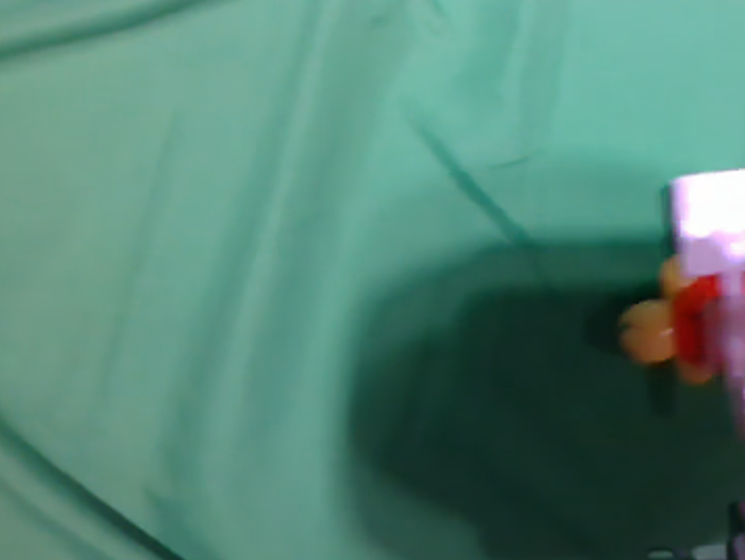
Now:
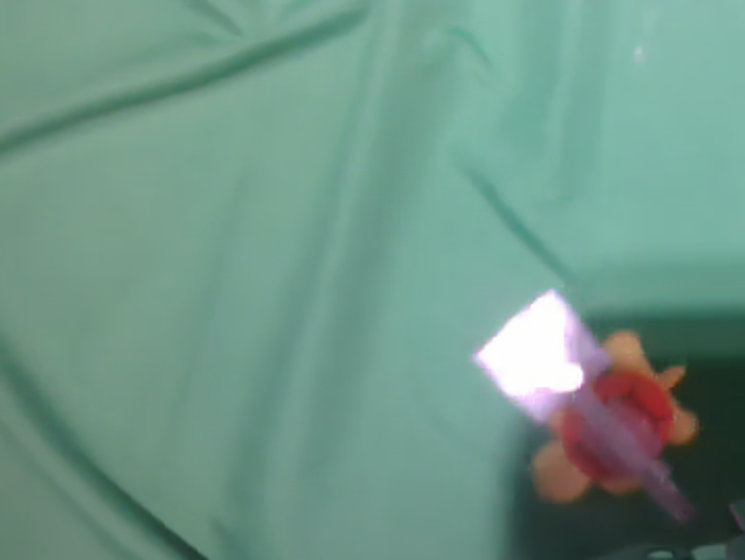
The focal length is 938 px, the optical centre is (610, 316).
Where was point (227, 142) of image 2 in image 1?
[157, 89]
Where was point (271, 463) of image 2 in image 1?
[207, 429]
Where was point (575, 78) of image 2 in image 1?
[534, 33]
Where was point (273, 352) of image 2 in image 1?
[209, 314]
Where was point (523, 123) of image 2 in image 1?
[478, 79]
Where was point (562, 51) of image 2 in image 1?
[521, 3]
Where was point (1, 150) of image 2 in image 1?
out of view
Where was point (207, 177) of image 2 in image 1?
[134, 126]
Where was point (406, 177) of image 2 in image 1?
[353, 132]
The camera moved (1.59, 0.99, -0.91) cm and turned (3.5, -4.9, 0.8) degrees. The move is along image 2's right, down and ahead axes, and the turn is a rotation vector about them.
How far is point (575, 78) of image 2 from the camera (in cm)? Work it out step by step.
Match in image 1: (534, 33)
Lens distortion: small
Without the rotation = (534, 33) rotated by (-3.5, 4.9, -0.8) degrees = (612, 96)
Parallax in x = 612 - 575 = 37 px
Pixels from centre = 612 - 610 = 2 px
Depth = (focal length · move right - pixels from centre · move ahead) / parallax = (938 · 1.59 - 2 · (-0.91)) / 37 = (1491.42 - (-1.82)) / 37 = 1493.24 / 37 = 40.4 cm
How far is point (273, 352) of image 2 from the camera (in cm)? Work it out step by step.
Match in image 1: (209, 314)
Lens distortion: small
Without the rotation = (209, 314) rotated by (-3.5, 4.9, -0.8) degrees = (301, 375)
Parallax in x = 301 - 273 = 28 px
Pixels from centre = 301 - 610 = -309 px
Depth = (focal length · move right - pixels from centre · move ahead) / parallax = (938 · 1.59 - (-309) · (-0.91)) / 28 = (1491.42 - 281.19) / 28 = 1210.23 / 28 = 43.2 cm
